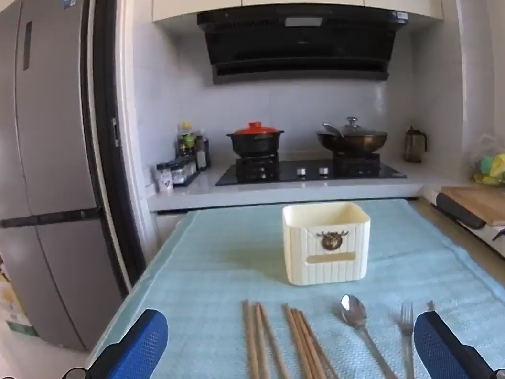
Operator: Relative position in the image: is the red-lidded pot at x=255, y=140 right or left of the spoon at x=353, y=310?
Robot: left
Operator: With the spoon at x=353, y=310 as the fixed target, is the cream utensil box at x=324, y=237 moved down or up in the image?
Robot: down
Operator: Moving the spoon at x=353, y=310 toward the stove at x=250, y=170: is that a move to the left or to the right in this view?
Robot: left
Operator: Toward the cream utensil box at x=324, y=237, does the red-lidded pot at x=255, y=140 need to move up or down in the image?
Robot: down
